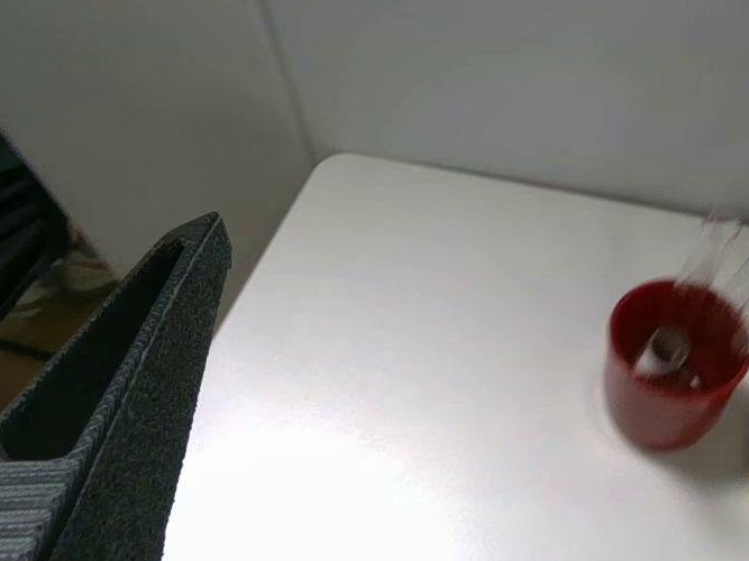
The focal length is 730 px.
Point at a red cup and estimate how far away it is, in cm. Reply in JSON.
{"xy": [667, 410], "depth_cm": 41.6}
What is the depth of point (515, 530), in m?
0.453
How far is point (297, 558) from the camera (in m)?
0.450
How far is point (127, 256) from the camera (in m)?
1.013
